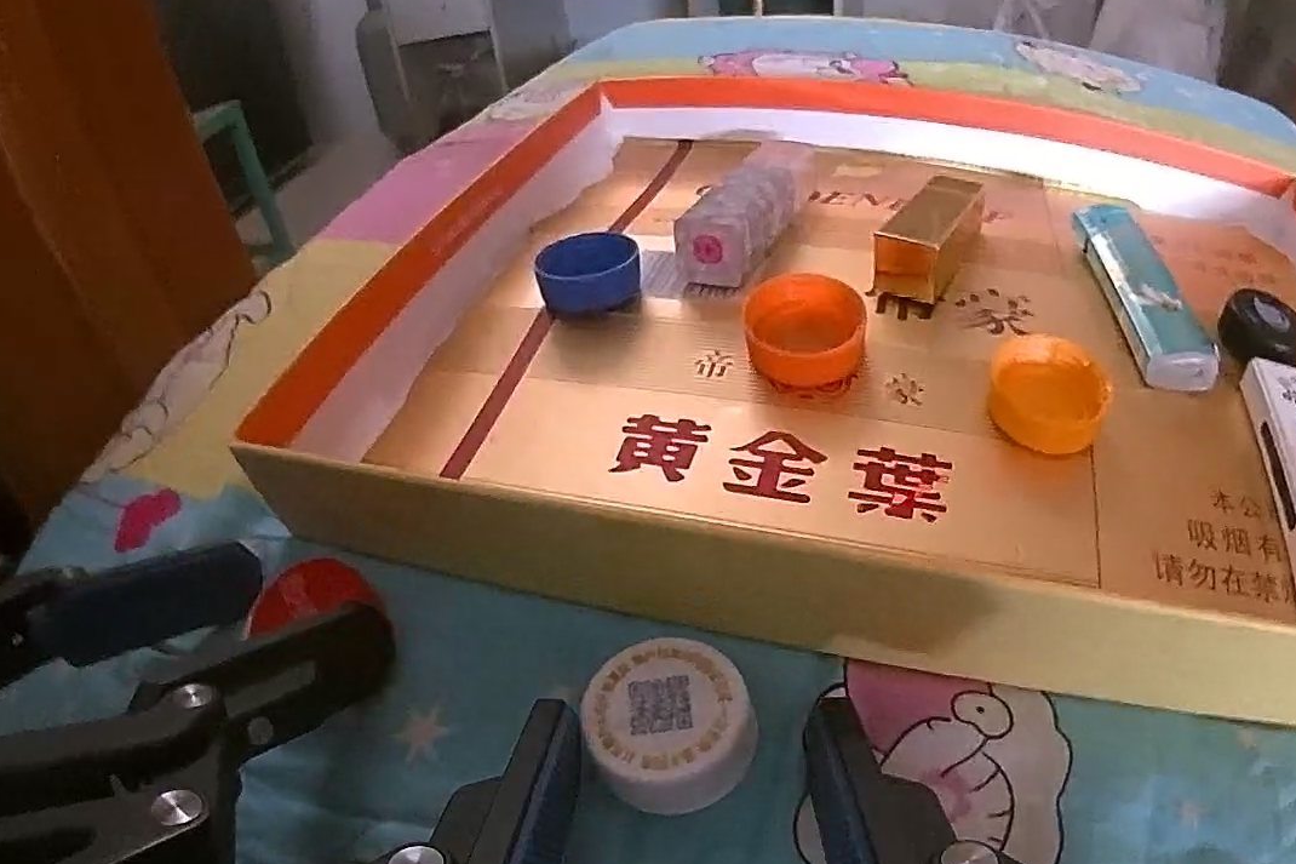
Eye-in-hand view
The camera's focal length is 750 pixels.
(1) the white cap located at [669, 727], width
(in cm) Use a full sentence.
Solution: For the white cap located at [669, 727], the width is 2.8 cm.
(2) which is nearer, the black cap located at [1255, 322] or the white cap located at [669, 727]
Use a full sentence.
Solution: Of the two, the black cap located at [1255, 322] and the white cap located at [669, 727], the one nearest the camera is the white cap.
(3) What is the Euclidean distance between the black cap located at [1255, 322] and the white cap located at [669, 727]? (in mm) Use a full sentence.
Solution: The real-world distance between the black cap located at [1255, 322] and the white cap located at [669, 727] is approximately 195 mm.
